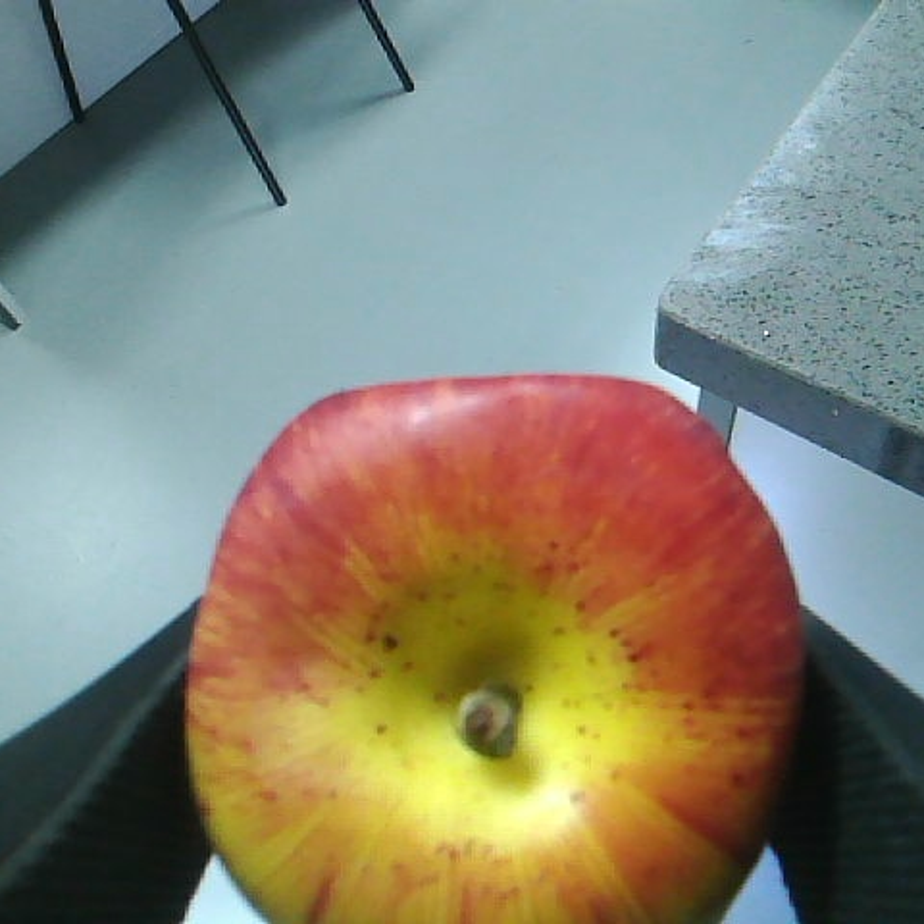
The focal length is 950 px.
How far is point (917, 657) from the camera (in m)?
1.175
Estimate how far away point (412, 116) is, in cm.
173.5
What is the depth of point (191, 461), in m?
1.386
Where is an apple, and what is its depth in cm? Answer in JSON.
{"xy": [491, 638], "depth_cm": 9.5}
